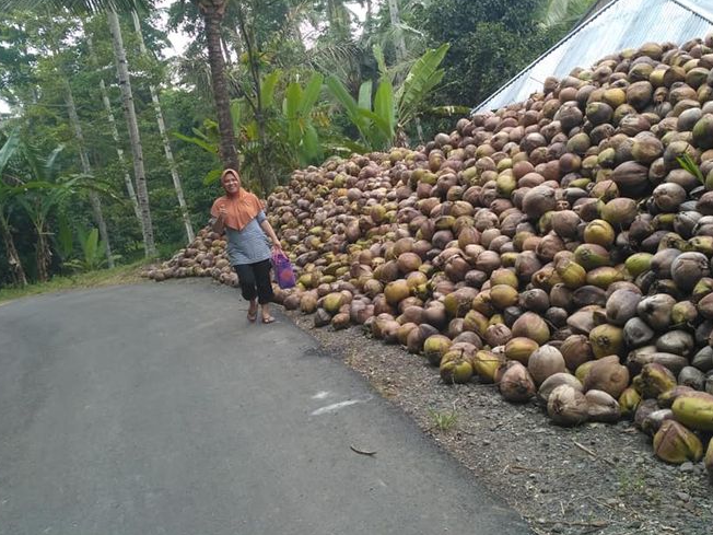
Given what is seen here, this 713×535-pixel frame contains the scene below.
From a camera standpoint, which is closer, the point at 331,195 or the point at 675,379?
the point at 675,379

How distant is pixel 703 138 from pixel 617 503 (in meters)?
2.40

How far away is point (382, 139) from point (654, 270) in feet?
25.0

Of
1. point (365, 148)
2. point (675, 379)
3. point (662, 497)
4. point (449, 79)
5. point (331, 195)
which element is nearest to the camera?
point (662, 497)

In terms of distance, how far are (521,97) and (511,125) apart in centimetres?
244

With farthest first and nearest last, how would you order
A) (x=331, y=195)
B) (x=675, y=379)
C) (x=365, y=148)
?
1. (x=365, y=148)
2. (x=331, y=195)
3. (x=675, y=379)

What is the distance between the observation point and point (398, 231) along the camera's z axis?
5487mm

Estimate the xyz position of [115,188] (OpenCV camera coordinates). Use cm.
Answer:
(-601, -197, 1539)

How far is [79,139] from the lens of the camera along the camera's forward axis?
17685mm

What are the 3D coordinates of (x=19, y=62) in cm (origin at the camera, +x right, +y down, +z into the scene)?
(-1448, -879, 2665)

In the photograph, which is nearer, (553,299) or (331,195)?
(553,299)

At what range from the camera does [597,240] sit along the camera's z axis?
3555 mm

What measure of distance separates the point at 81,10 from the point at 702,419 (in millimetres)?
10888

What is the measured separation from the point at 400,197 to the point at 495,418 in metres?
3.55

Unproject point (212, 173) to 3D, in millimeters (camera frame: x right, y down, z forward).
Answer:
(-2522, -1652, 10770)

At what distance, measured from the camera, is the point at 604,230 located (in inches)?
140

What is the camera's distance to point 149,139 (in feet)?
59.7

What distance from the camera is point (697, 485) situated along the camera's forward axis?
2253 mm

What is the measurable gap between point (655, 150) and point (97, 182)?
12.3 metres

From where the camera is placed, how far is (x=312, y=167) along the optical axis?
917 cm

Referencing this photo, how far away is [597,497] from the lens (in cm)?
231

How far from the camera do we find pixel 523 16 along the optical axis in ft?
53.2

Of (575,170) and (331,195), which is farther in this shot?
(331,195)
